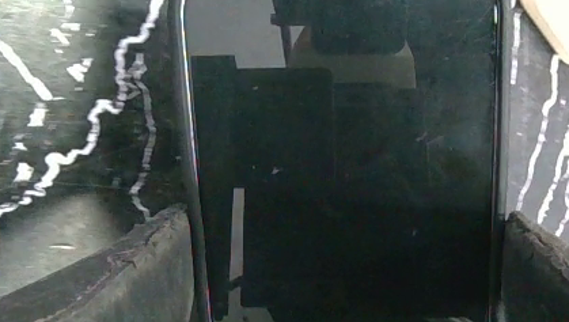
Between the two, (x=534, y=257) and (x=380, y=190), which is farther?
(x=380, y=190)

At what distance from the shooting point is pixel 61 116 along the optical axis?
158 millimetres

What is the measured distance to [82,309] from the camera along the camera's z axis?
9.0 centimetres

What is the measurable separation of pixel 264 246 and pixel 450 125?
5.3cm

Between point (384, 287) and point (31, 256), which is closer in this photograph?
point (384, 287)

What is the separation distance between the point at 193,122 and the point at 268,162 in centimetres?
1.9

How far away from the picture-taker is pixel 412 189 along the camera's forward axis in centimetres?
13.6

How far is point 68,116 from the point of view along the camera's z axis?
0.521 ft

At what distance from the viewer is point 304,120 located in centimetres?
13.5

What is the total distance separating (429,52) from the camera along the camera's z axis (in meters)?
0.13

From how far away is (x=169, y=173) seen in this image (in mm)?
179

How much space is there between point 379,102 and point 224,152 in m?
0.04

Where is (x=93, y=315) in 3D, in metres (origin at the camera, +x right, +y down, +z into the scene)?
(-0.028, 0.023, 0.092)

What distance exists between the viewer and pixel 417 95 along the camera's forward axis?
0.13 m

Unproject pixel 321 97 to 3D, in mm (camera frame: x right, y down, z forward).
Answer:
(9, -14, 133)

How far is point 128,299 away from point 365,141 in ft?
0.20

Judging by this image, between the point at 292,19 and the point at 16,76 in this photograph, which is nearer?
the point at 292,19

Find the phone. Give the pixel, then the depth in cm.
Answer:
(342, 135), 13.4 cm
